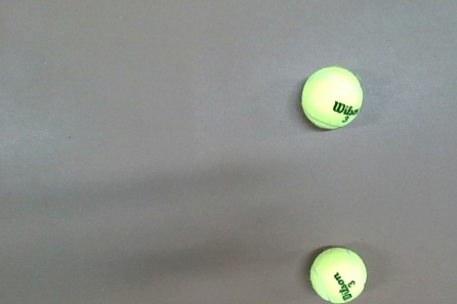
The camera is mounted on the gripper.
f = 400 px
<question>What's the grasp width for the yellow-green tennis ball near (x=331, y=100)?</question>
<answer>65 mm</answer>
